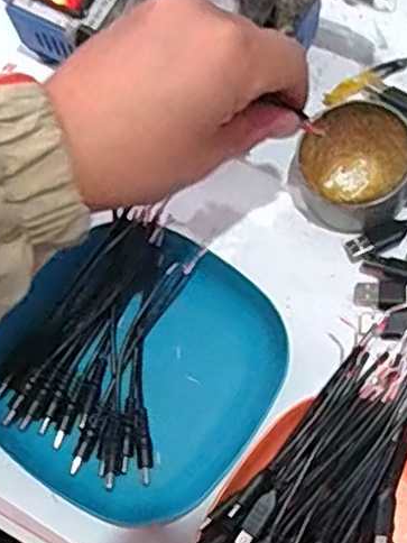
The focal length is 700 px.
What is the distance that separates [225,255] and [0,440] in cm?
15.7

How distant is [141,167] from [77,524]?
0.186 meters

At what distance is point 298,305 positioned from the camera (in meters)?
0.389

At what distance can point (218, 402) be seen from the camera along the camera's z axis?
14.46 inches

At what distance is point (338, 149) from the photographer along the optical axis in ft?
1.348

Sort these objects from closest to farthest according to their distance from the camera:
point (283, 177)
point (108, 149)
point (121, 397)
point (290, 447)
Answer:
1. point (108, 149)
2. point (290, 447)
3. point (121, 397)
4. point (283, 177)

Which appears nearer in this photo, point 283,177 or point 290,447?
point 290,447

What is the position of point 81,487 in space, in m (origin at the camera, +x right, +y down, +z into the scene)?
(-0.062, 0.110, 0.351)

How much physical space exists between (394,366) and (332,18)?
23.5cm

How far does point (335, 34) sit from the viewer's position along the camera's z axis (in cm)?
45.4

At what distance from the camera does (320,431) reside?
0.326m

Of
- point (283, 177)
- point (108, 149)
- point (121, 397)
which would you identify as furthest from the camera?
point (283, 177)

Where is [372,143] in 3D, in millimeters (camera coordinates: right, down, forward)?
(96, -70, 406)

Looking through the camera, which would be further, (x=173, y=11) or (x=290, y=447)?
(x=290, y=447)

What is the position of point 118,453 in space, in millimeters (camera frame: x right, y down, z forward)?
(-44, 94, 355)

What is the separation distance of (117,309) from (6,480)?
108 millimetres

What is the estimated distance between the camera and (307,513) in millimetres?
314

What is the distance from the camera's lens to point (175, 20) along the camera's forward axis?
277mm

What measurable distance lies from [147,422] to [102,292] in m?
0.072

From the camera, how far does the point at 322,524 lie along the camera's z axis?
1.025ft

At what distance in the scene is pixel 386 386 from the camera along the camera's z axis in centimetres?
32.6

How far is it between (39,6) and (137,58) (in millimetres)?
173
